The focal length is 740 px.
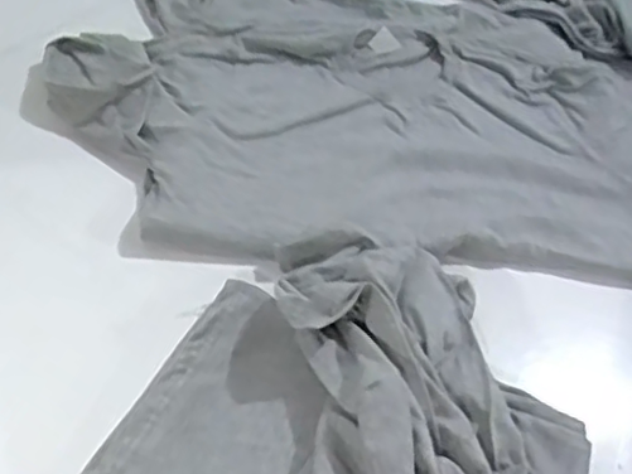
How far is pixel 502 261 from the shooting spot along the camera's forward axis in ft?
2.47

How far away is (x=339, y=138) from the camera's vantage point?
0.84 m

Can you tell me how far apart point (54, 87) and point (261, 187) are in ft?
0.87

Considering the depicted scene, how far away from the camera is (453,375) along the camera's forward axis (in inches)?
24.01

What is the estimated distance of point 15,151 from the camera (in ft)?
2.66

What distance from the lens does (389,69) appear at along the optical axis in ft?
3.00

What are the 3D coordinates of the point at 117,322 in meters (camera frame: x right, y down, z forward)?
(-0.174, 0.074, 0.672)

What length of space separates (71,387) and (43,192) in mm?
225

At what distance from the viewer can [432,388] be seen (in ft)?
1.92

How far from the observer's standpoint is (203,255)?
73.1 cm

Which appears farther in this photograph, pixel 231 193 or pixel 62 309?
pixel 231 193

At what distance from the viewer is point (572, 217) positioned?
79.2cm

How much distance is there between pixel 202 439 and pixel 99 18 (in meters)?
0.65

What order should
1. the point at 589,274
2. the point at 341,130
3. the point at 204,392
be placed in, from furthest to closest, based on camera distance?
the point at 341,130 > the point at 589,274 > the point at 204,392

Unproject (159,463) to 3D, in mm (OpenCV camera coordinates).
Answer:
(-118, 171, 584)

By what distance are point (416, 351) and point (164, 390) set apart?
0.21 m

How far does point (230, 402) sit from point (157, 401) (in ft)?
0.19

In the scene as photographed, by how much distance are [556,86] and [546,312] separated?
12.41 inches

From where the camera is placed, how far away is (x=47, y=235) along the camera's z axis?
73.2cm

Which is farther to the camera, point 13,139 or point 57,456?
point 13,139

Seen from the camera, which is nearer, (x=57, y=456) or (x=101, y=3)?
(x=57, y=456)

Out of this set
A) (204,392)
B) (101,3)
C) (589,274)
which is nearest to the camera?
(204,392)

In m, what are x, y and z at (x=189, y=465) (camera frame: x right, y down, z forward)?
(-0.096, 0.175, 0.589)
